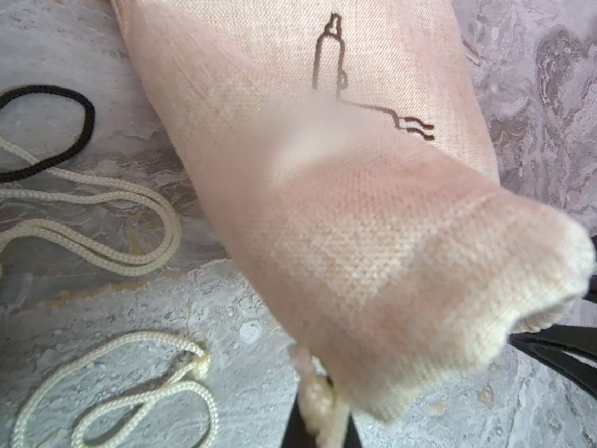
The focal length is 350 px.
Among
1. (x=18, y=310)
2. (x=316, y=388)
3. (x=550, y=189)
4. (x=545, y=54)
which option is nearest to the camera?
(x=316, y=388)

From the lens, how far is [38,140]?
0.513 feet

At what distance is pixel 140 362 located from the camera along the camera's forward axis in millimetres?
162

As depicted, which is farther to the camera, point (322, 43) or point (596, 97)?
point (596, 97)

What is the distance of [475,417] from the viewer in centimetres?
22.8

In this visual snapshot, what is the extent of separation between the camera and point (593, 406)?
27.3 cm

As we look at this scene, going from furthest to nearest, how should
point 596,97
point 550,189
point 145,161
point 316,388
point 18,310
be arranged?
1. point 596,97
2. point 550,189
3. point 145,161
4. point 18,310
5. point 316,388

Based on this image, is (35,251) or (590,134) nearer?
(35,251)

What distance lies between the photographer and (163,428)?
0.162 metres

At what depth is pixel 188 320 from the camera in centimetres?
17.1

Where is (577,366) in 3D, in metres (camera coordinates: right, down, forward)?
(0.146, 0.069, 0.179)

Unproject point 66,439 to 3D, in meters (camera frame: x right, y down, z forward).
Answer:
(-0.089, 0.077, 0.150)

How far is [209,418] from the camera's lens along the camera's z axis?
0.169 meters

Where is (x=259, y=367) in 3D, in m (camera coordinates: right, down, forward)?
(-0.018, 0.065, 0.181)

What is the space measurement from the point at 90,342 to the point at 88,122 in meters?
0.090

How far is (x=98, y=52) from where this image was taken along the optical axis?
0.169 meters

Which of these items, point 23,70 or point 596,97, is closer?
point 23,70

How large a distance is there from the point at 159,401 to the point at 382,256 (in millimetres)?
138

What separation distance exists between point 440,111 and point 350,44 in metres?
0.058

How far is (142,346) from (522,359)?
24.9 cm

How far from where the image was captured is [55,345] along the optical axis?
5.96 inches

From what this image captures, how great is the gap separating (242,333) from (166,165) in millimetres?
85

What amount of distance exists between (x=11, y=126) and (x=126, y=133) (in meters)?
0.042
